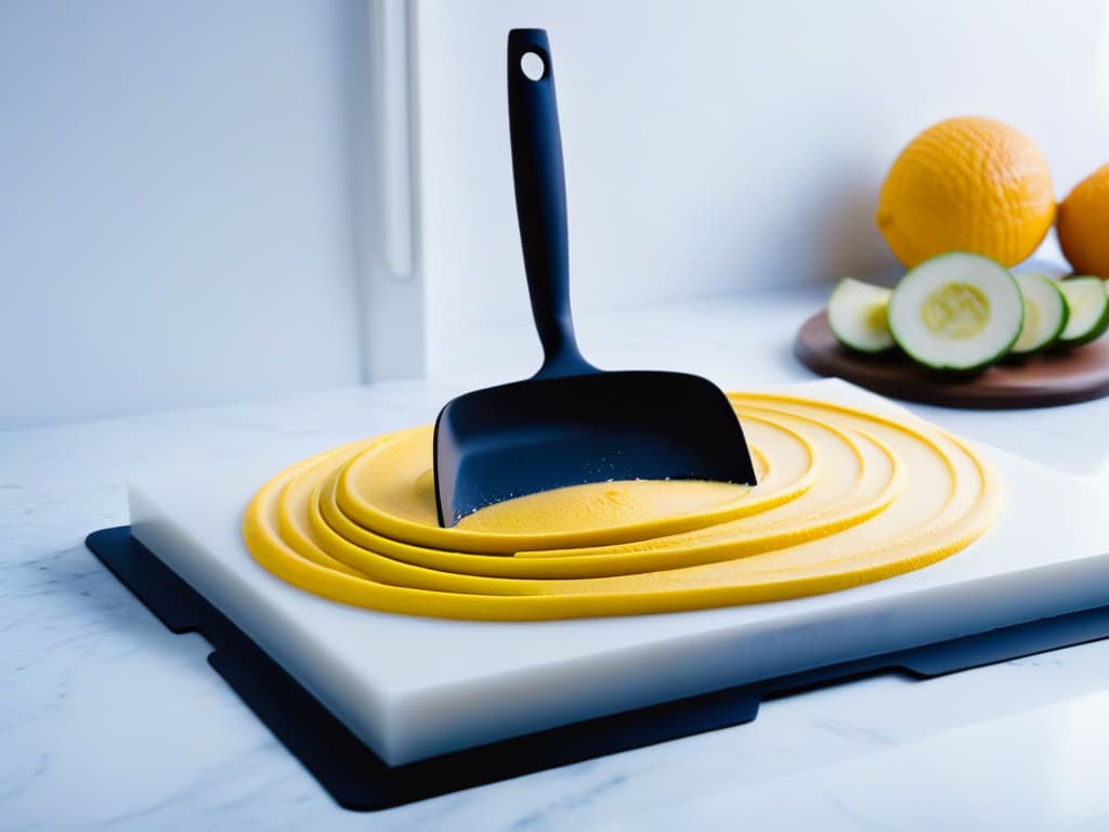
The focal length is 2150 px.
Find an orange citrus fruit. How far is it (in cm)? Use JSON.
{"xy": [967, 194], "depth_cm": 107.1}
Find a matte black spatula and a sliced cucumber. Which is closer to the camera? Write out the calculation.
Matte black spatula: at (568, 385), depth ≈ 76.4 cm
Sliced cucumber: at (956, 312), depth ≈ 97.4 cm
Comparison: 76.4 < 97.4
Answer: matte black spatula
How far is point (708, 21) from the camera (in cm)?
111.2
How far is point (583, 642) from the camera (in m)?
0.649
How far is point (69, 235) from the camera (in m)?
0.896
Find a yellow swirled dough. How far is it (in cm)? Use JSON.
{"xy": [631, 527], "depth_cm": 70.5}
